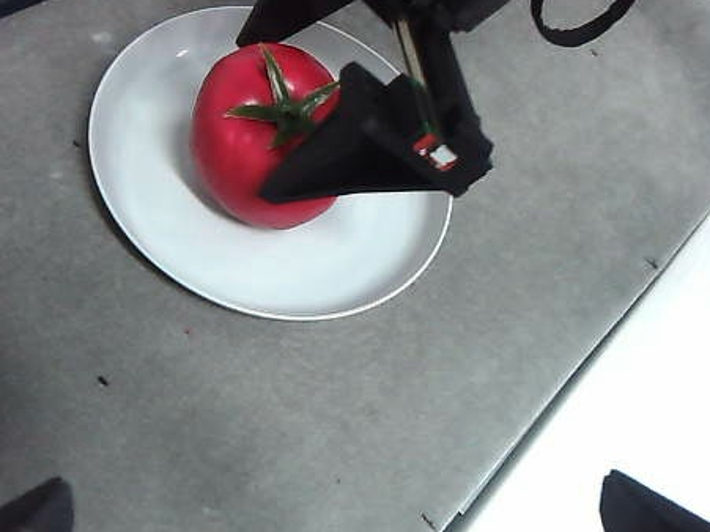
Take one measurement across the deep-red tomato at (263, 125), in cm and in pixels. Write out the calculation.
Actual size ≈ 8.2 cm
Edge pixels: (260, 225), (266, 44)
Apparent size = √((266 - 260)² + (225 - 44)²) = 181 px
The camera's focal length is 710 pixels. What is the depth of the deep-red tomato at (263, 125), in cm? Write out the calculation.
Depth = focal length · actual size / apparent size = 710 · 8.2 / 181 = 32.2 cm
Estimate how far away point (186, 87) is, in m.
0.38
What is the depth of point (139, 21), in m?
0.39
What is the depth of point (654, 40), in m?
0.52
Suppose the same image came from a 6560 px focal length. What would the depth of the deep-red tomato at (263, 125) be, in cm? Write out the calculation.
Depth = focal length · actual size / apparent size = 6560 · 8.2 / 181 = 297.2 cm
